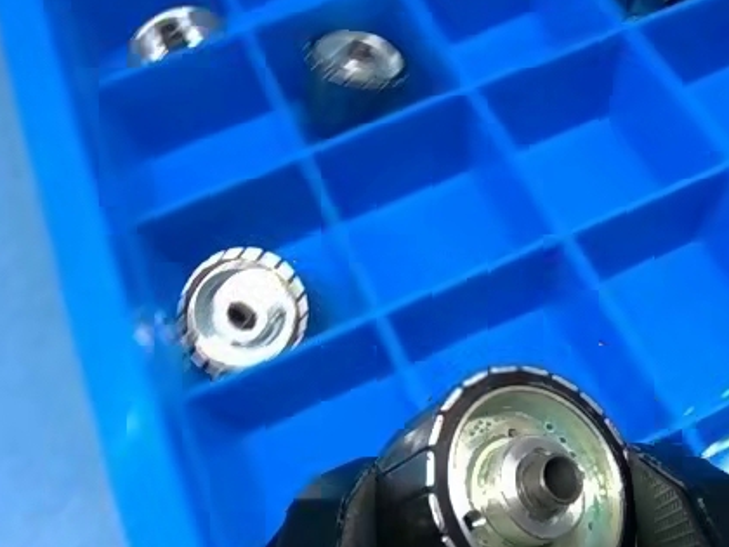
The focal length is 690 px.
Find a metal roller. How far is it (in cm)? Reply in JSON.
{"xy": [504, 490], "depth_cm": 9.4}
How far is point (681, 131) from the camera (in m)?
0.197
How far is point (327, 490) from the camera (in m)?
0.091
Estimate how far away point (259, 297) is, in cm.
18.8
